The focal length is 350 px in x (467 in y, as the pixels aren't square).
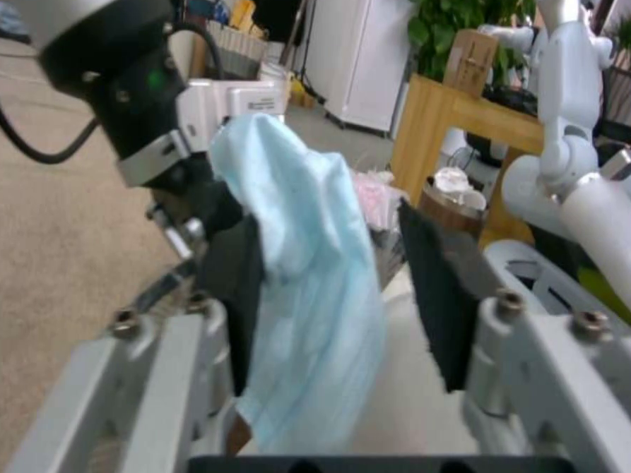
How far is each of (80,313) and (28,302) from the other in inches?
3.81

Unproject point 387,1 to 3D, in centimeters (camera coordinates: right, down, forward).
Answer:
(58.5, -144.0, 279.0)

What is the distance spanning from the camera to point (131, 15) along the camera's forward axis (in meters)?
0.162

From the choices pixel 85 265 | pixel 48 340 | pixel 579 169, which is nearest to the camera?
pixel 48 340

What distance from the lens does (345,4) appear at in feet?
9.936

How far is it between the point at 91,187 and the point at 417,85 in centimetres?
126.7

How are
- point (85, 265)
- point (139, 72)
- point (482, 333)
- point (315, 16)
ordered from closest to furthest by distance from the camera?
point (482, 333) < point (139, 72) < point (85, 265) < point (315, 16)

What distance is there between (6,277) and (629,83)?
341.2cm

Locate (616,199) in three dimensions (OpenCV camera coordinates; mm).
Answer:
(565, -53, 654)

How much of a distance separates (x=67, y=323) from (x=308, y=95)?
9.535 feet

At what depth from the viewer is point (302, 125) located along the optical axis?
262.9cm

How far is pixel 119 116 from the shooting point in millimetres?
175

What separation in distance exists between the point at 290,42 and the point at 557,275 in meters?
3.501

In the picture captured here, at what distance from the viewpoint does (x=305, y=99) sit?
3266mm

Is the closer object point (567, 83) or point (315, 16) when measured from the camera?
point (567, 83)

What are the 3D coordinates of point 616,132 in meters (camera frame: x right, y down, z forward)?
(1.934, -0.504, 2.236)

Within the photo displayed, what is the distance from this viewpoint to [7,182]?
0.978 metres

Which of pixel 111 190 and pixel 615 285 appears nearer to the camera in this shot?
pixel 615 285

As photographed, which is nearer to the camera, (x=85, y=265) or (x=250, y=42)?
(x=85, y=265)

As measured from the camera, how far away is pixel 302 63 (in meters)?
3.780

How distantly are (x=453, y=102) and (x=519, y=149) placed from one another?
1.246 feet

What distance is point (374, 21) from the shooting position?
2.807 m

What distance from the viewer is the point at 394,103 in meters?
3.080
